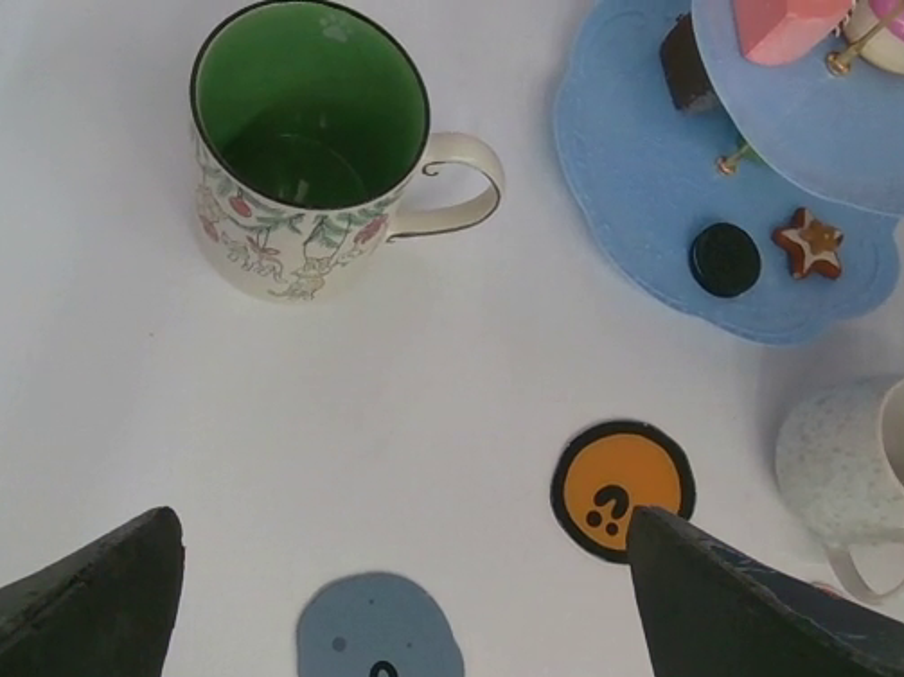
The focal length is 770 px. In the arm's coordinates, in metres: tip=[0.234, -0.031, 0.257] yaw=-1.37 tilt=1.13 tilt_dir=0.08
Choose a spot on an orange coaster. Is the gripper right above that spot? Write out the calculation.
Orange coaster: at (624, 467)
Going straight down, the gripper lands at: (287, 581)
Offset right in the image ~ 0.192 m
Offset up in the image ~ 0.064 m
Image right, in the arm's axes = (cos(yaw), sin(yaw)) = (cos(-1.37), sin(-1.37)) = (0.199, -0.980)
Image up, in the arm's axes = (-sin(yaw), cos(yaw)) = (0.980, 0.199)
Move = offset right * image right + offset up * image up = 0.192 * (0.199, -0.980) + 0.064 * (0.980, 0.199) = (0.101, -0.175) m
Target = tip + move = (0.234, -0.031) + (0.101, -0.175) = (0.335, -0.206) m
Length of the move = sqrt(0.101**2 + (-0.175)**2) = 0.202 m
Lined up (within 0.02 m)? 0.202 >= 0.02, so no
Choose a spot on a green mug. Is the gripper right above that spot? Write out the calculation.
Green mug: at (317, 142)
Going straight down, the gripper lands at: (287, 581)
Offset right in the image ~ 0.008 m
Offset up in the image ~ 0.234 m
Image right, in the arm's axes = (cos(yaw), sin(yaw)) = (cos(-1.37), sin(-1.37)) = (0.199, -0.980)
Image up, in the arm's axes = (-sin(yaw), cos(yaw)) = (0.980, 0.199)
Move = offset right * image right + offset up * image up = 0.008 * (0.199, -0.980) + 0.234 * (0.980, 0.199) = (0.231, 0.039) m
Target = tip + move = (0.234, -0.031) + (0.231, 0.039) = (0.465, 0.008) m
Length of the move = sqrt(0.231**2 + 0.039**2) = 0.234 m
Lined up (within 0.02 m)? 0.234 >= 0.02, so no
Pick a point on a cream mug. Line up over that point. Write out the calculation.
Cream mug: at (861, 422)
Going straight down, the gripper lands at: (287, 581)
Offset right in the image ~ 0.288 m
Offset up in the image ~ 0.078 m
Image right, in the arm's axes = (cos(yaw), sin(yaw)) = (cos(-1.37), sin(-1.37)) = (0.199, -0.980)
Image up, in the arm's axes = (-sin(yaw), cos(yaw)) = (0.980, 0.199)
Move = offset right * image right + offset up * image up = 0.288 * (0.199, -0.980) + 0.078 * (0.980, 0.199) = (0.134, -0.267) m
Target = tip + move = (0.234, -0.031) + (0.134, -0.267) = (0.368, -0.298) m
Length of the move = sqrt(0.134**2 + (-0.267)**2) = 0.299 m
Lined up before moving (within 0.02 m)? 0.299 >= 0.02, so no
